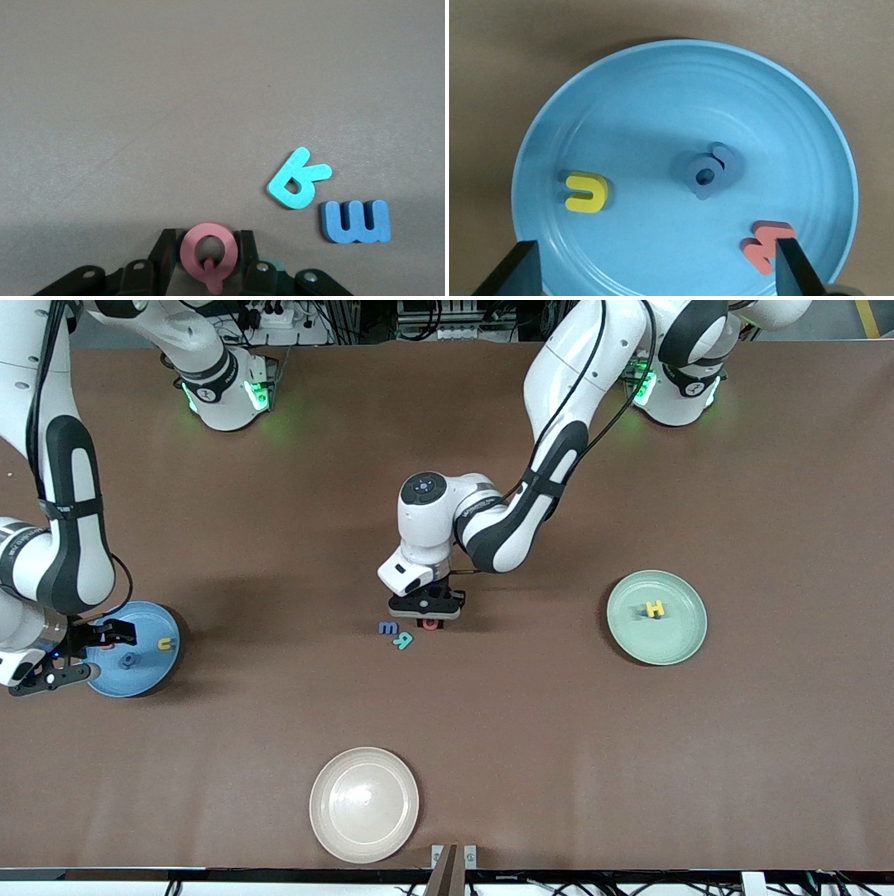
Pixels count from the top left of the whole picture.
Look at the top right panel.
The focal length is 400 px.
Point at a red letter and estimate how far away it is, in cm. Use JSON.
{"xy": [767, 243], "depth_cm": 24.7}
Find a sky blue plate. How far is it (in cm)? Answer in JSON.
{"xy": [683, 88], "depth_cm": 22.9}
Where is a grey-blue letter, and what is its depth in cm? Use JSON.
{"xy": [710, 171], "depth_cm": 24.0}
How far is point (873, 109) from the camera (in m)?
0.24
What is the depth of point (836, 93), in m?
0.24
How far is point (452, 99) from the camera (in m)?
0.24
